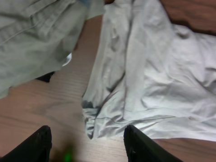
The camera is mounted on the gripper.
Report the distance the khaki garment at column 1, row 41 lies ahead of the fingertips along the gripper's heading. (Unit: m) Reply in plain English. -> The gripper's remaining advance to be level with the khaki garment at column 1, row 41 is 0.092m.
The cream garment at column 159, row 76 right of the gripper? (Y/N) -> Y
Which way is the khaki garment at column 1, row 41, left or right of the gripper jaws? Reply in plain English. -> From the hand's current position, the khaki garment at column 1, row 41 is to the left.
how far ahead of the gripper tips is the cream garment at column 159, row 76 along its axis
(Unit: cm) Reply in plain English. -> Counting only the direction the gripper points, the cream garment at column 159, row 76 is ahead of the jaw tips by 18.7cm.
